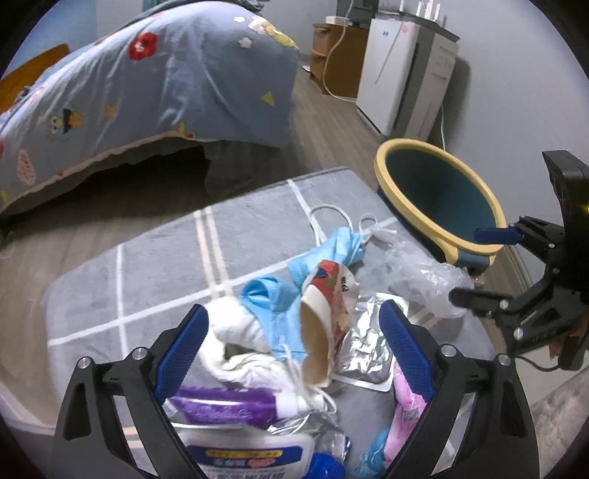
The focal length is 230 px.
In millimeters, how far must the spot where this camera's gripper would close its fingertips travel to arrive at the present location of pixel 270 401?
86

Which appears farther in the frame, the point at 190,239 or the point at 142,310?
the point at 190,239

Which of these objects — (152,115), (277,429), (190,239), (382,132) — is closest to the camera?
(277,429)

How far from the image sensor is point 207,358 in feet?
0.529

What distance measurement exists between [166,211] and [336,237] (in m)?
0.537

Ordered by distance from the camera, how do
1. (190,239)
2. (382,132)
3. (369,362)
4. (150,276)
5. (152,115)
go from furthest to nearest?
1. (382,132)
2. (152,115)
3. (190,239)
4. (150,276)
5. (369,362)

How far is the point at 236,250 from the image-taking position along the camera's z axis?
241 mm

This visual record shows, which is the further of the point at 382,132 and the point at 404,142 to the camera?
the point at 382,132

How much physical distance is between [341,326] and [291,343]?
48 millimetres

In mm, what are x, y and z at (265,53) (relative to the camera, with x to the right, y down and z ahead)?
(-59, -377, 333)

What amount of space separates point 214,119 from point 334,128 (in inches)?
25.88

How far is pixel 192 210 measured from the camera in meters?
0.572

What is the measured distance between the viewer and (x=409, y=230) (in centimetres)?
26.3

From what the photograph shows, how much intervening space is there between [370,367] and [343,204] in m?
0.197

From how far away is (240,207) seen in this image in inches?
10.79

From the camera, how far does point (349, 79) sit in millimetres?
1108

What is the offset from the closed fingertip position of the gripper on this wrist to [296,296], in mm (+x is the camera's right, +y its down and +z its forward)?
(1, 8, 52)

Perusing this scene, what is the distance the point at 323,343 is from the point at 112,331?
0.723 feet

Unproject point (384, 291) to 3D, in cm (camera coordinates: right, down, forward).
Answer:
(9.4, 5.0, 22.0)

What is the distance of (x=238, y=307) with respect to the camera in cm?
17.3

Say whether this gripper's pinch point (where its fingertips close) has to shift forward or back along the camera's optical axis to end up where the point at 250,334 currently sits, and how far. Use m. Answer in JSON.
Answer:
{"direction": "forward", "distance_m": 0.036}

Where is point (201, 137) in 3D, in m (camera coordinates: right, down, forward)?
(-0.197, -0.224, 0.416)

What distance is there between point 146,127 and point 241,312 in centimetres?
49.9

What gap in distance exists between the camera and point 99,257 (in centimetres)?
21.6

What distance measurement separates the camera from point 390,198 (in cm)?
27.0

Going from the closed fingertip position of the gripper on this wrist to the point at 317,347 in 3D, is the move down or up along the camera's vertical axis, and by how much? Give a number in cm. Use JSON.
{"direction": "down", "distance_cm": 2.9}

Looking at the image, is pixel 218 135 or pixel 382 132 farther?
pixel 382 132
